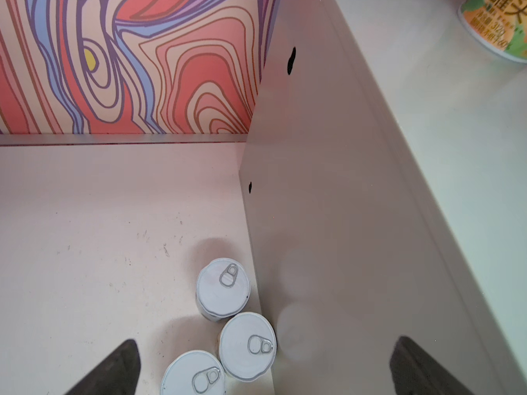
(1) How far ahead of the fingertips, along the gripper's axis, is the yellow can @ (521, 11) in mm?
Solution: Approx. 162 millimetres
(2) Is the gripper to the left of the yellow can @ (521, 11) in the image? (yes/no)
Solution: Yes
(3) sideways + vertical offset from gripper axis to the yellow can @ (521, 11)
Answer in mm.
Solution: 186 millimetres right, 120 millimetres up
